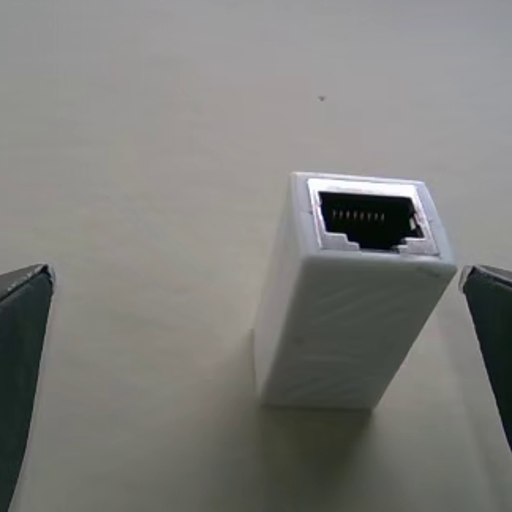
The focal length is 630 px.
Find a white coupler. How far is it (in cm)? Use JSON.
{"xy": [353, 293], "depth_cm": 9.0}
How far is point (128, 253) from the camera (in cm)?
12.7
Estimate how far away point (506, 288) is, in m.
0.089
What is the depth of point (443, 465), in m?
0.106
